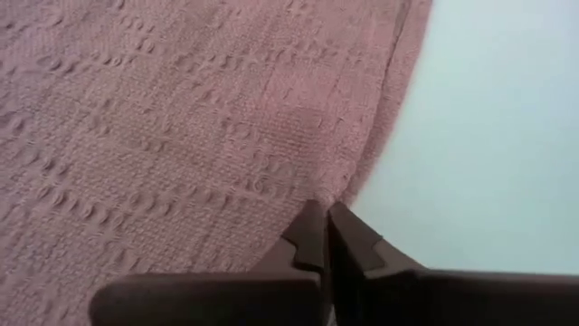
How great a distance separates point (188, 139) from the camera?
128 mm

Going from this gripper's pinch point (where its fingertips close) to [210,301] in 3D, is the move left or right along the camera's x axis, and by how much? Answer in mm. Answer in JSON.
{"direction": "left", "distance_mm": 20}

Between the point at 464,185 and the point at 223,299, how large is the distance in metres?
0.129

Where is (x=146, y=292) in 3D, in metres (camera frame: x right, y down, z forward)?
(-0.017, 0.015, 0.035)

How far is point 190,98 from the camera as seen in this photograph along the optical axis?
5.29 inches

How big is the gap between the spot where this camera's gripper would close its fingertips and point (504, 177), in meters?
0.091

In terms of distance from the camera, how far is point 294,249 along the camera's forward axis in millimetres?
68

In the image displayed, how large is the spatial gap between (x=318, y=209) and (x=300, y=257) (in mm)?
34

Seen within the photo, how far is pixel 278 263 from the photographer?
0.062 m

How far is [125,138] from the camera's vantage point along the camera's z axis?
0.417ft

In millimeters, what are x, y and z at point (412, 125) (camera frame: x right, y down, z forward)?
(58, -19, 141)

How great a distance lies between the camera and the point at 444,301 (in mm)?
35

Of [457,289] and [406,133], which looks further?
[406,133]

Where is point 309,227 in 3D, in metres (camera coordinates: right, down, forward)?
(0.005, 0.017, 0.081)

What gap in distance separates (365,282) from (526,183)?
0.392ft

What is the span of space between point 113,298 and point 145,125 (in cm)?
10.9

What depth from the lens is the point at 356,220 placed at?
8.7cm

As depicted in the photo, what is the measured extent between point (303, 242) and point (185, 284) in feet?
0.134

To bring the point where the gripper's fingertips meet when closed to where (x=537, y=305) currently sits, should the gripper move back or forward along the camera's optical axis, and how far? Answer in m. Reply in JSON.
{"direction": "back", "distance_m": 0.074}

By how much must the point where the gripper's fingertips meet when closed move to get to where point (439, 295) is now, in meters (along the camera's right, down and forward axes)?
(0.007, -0.002, -0.073)

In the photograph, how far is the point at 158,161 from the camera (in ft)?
0.409

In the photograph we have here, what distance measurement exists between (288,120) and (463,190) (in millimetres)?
84

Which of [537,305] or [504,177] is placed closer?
[537,305]

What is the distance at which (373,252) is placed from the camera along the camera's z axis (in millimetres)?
68

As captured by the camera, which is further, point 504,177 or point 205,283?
point 504,177
